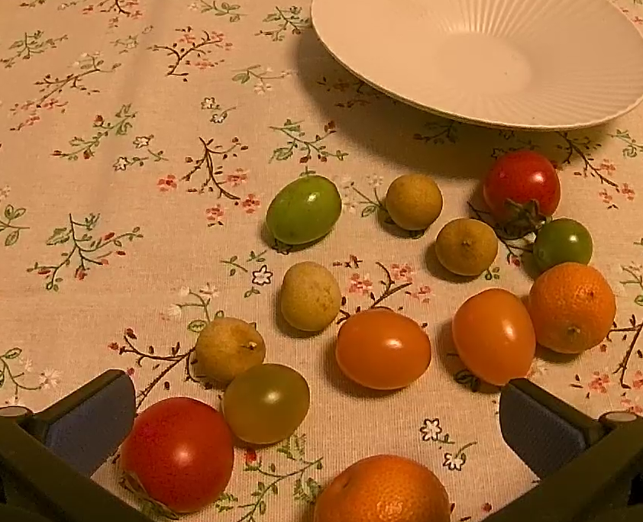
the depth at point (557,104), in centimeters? about 29.8 cm
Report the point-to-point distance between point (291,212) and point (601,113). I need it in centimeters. about 17.0 cm
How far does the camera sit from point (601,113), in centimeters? about 26.6 cm
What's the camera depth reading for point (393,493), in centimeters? about 16.3 cm
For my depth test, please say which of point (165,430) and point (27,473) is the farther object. point (165,430)
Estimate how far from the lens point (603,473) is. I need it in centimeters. about 7.3 cm
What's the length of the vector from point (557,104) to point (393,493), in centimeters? about 23.8 cm
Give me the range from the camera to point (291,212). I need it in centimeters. about 24.9 cm
